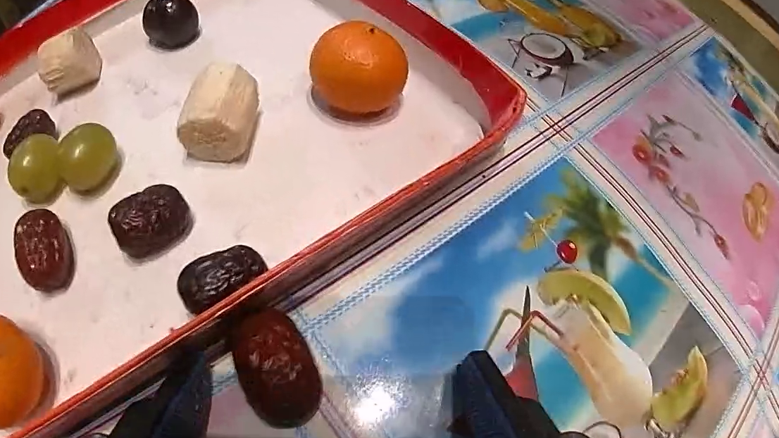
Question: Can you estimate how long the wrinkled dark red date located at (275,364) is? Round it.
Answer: 3 centimetres

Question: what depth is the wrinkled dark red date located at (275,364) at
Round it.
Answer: 11 centimetres

